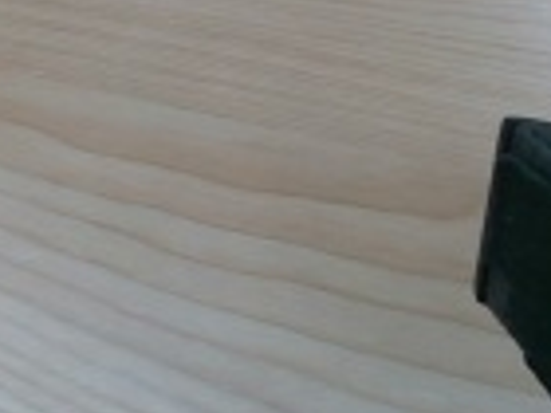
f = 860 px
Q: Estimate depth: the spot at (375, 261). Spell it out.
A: Nineteen centimetres.
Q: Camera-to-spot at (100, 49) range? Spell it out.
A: Twenty-three centimetres.
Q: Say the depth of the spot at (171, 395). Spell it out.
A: Seventeen centimetres.
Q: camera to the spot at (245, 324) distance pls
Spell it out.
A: Eighteen centimetres.
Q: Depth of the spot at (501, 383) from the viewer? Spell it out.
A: Seventeen centimetres.
